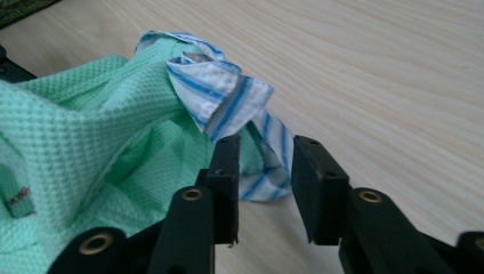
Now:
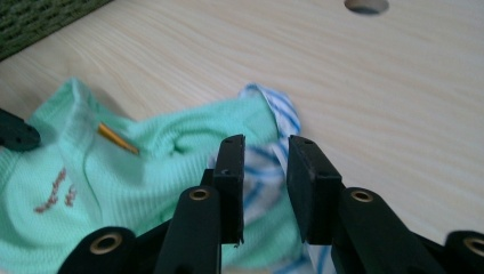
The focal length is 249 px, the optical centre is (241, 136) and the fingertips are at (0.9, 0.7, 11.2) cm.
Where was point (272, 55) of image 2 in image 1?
[355, 27]
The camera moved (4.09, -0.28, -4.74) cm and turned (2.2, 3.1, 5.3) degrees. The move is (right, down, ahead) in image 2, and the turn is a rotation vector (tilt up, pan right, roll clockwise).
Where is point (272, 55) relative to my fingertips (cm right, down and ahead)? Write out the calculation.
Match in image 1: (355, 27)
Lens distortion: small
Corrected for the turn = (355, 27) rotated by (-2.2, -3.1, -5.3) degrees = (328, 31)
Disparity in x = 328 - 272 = 56 px
Pixels from centre = 328 - 241 = 87 px
Depth = (focal length × move right - pixels from centre × move ahead) / disparity = (249 × 4.09 - 87 × (-4.74)) / 56 = (1018.41 - (-412.38)) / 56 = 1430.79 / 56 = 25.5 cm
Right of the camera = (x - centre x) × depth / focal length = (272 - 241) × 25.5 / 249 = 3.2 cm
Down from the camera = (y - centre y) × depth / focal length = (55 - 136) × 25.5 / 249 = -8.3 cm
From the fingertips = (right, down, depth) - fingertips = (3.2, -8.3, 25.5) - (0.9, 0.7, 11.2) = (2.3, -9.0, 14.3) cm
Would closing now pinch that exact spot? no
